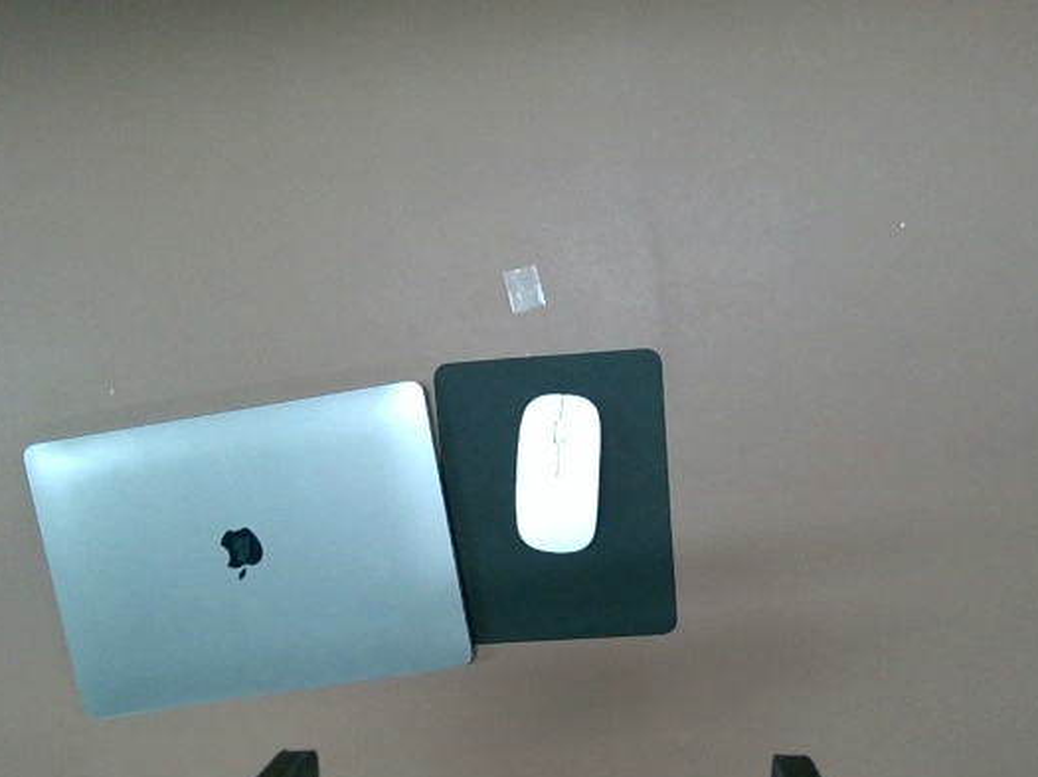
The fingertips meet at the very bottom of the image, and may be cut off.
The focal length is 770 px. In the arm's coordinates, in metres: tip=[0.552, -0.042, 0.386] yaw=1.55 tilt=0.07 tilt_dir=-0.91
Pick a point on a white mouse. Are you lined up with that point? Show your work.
White mouse: pixel (560, 430)
Where the gripper would land: (611, 497)
Error right in the picture: about -0.035 m
Error up in the picture: about 0.050 m
Picture right, in the arm's axes = (cos(yaw), sin(yaw)) = (cos(1.55), sin(1.55)) = (0.021, 1.000)
Picture up, in the arm's axes = (-sin(yaw), cos(yaw)) = (-1.000, 0.021)
Move = error right * picture right + error up * picture up = -0.035 * (0.021, 1.000) + 0.050 * (-1.000, 0.021) = (-0.051, -0.034) m
Goal = tip + move = (0.552, -0.042) + (-0.051, -0.034) = (0.501, -0.076) m
Distance to move = sqrt((-0.051)^2 + (-0.034)^2) = 0.061 m
Lined up (within 0.02 m)? 0.061 >= 0.02, so no
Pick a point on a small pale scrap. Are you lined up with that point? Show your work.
Small pale scrap: pixel (524, 291)
Where the gripper would land: (611, 497)
Error right in the picture: about -0.058 m
Error up in the picture: about 0.147 m
Picture right, in the arm's axes = (cos(yaw), sin(yaw)) = (cos(1.55), sin(1.55)) = (0.021, 1.000)
Picture up, in the arm's axes = (-sin(yaw), cos(yaw)) = (-1.000, 0.021)
Move = error right * picture right + error up * picture up = -0.058 * (0.021, 1.000) + 0.147 * (-1.000, 0.021) = (-0.148, -0.055) m
Goal = tip + move = (0.552, -0.042) + (-0.148, -0.055) = (0.404, -0.097) m
Distance to move = sqrt((-0.148)^2 + (-0.055)^2) = 0.158 m
Lined up (within 0.02 m)? 0.158 >= 0.02, so no
